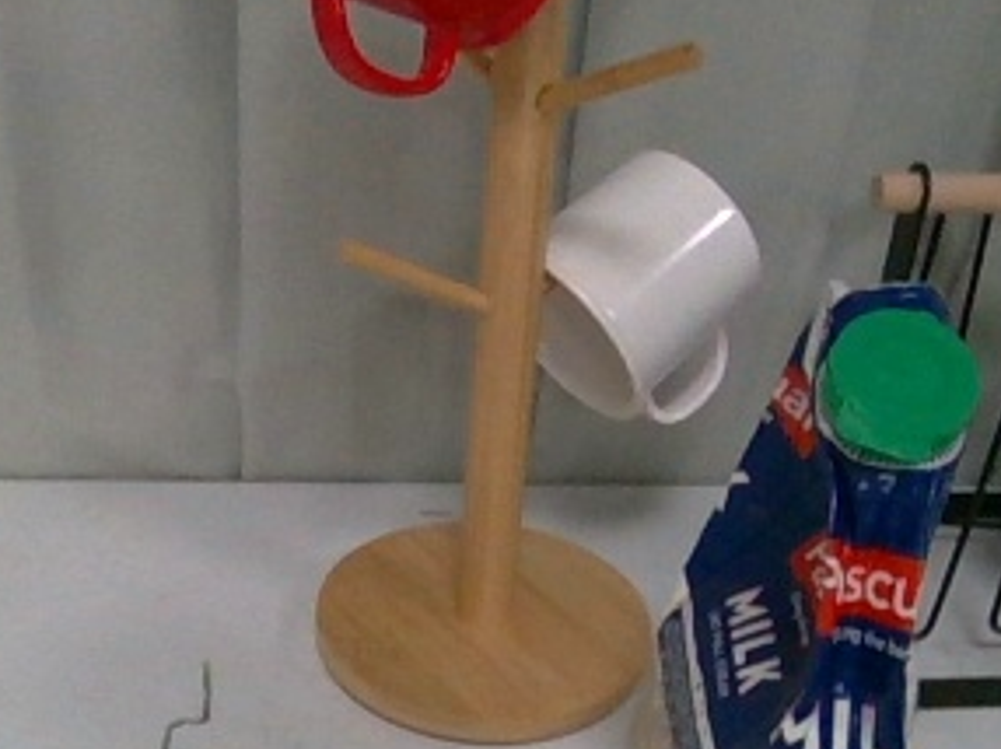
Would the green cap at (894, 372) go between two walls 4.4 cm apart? yes
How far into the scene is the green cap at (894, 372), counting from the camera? 27.9 cm
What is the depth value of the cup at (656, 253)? 45.7 cm
